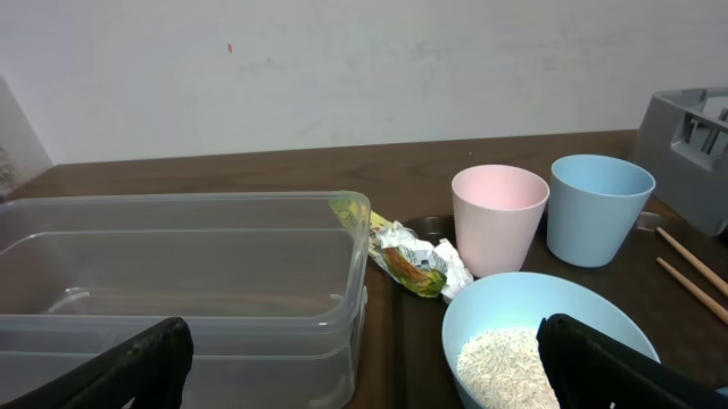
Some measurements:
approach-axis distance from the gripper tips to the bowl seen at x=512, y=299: 13.8 cm.
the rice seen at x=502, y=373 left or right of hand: Right.
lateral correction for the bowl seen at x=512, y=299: Right.
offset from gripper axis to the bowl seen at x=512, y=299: Right 10.6 cm and down 10.5 cm.
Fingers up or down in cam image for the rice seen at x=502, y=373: Down.
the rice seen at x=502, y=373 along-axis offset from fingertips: 9.5 cm.
